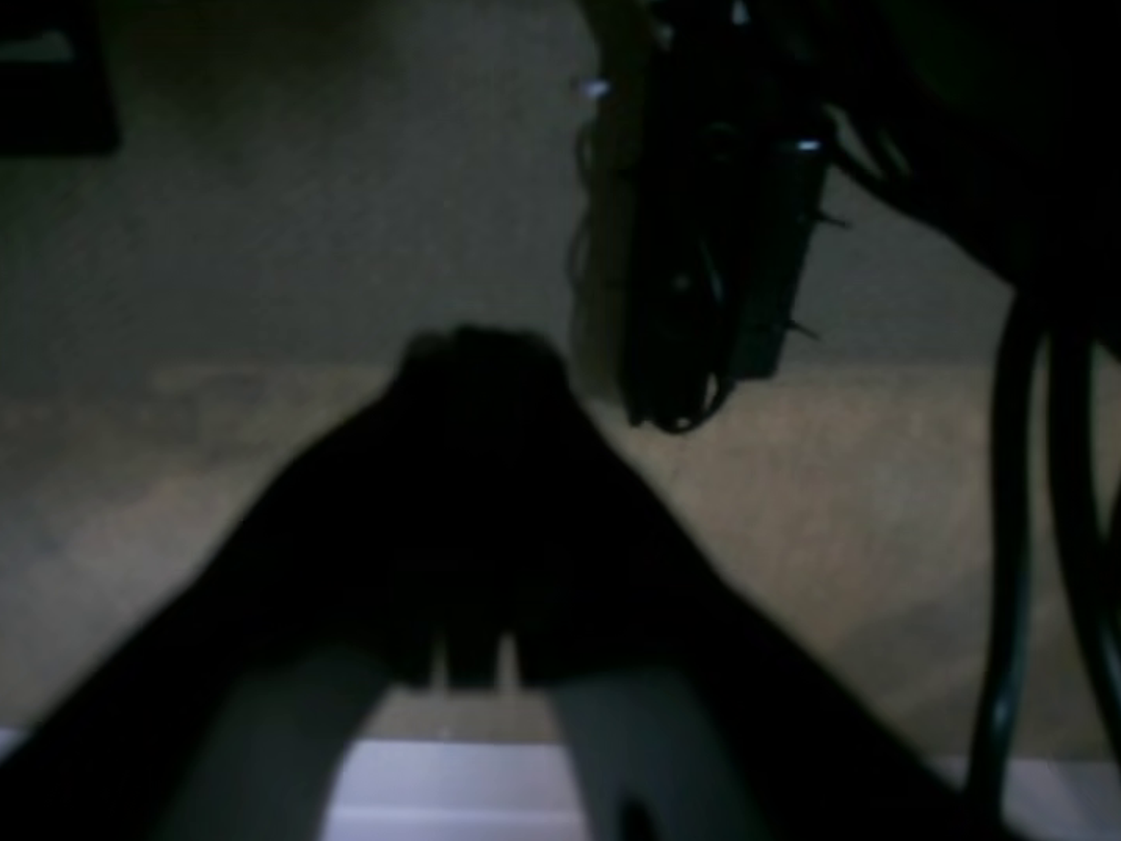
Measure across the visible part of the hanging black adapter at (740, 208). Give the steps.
Real size ~ 12.0 cm
Opposite edges: (635, 197), (822, 218)
Apparent size = sqrt((822 - 635)**2 + (218 - 197)**2) = 188 px
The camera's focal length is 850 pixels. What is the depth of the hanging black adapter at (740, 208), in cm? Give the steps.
Depth = focal length * real size / apparent size = 850 * 12.0 / 188 = 54.3 cm
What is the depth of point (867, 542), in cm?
82.7
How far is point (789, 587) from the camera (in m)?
0.869
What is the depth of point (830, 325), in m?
0.684
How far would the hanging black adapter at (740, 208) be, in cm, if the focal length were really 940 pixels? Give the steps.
Depth = focal length * real size / apparent size = 940 * 12.0 / 188 = 60.0 cm
